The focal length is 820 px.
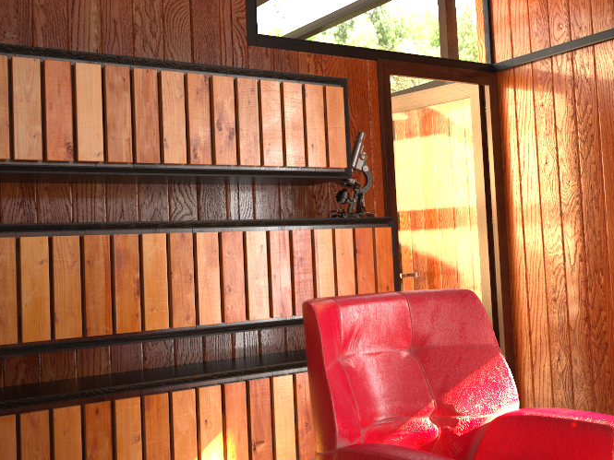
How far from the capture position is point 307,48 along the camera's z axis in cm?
343

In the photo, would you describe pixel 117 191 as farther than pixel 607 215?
No

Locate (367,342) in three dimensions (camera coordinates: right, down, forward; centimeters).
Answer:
(16, 30, 220)

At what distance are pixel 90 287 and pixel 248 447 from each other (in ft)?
2.61

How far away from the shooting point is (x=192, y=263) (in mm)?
2742

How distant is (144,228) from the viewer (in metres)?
2.69

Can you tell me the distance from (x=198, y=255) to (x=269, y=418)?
62 cm

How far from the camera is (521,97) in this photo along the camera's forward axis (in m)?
3.88

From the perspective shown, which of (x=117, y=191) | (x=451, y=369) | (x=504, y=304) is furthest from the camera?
(x=504, y=304)

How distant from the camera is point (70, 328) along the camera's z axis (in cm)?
252

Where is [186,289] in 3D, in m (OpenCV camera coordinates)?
(-0.40, 0.20, 2.72)

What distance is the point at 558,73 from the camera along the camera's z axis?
12.1 feet

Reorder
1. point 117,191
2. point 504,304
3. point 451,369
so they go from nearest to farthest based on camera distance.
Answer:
point 451,369, point 117,191, point 504,304

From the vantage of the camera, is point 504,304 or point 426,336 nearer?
point 426,336

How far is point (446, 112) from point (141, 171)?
2.01m

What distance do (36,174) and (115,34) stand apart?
70 centimetres

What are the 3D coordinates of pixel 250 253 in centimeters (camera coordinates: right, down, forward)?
(-20, 8, 286)

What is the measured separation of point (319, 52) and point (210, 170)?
92cm

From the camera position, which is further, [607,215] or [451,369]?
[607,215]

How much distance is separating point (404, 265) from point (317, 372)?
254 centimetres

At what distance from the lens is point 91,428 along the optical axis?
2.54 meters

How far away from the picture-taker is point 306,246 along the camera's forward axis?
118 inches

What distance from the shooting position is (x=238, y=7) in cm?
325
